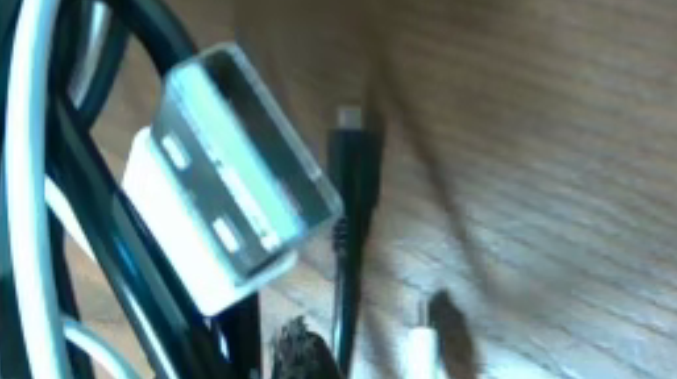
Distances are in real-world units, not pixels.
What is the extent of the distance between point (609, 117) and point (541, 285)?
0.039 metres

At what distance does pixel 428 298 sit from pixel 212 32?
0.311 feet

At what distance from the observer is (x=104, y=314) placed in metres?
0.257

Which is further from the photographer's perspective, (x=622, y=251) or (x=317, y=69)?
(x=317, y=69)

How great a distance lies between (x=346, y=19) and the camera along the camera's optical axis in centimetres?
21.9

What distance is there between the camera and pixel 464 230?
20.5cm

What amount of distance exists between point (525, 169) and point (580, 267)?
2.4cm

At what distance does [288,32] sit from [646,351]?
0.373 ft

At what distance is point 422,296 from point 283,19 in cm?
8.1

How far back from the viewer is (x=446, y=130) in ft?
0.681

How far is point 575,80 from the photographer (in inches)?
7.62

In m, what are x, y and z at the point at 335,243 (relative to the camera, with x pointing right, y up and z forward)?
(-0.001, -0.013, 0.218)

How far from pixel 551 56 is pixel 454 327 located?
6.6cm

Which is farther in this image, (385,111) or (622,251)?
(385,111)

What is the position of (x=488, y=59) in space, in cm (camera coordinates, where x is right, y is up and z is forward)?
(3.4, 3.1, 20.3)

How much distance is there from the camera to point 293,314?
0.226 metres

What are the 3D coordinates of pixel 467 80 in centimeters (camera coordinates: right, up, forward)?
(3.0, 2.6, 20.5)

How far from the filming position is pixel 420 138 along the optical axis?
0.210m

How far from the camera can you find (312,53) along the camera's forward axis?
0.224 metres

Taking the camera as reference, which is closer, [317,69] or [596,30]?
[596,30]

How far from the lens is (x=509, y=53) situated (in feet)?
0.658
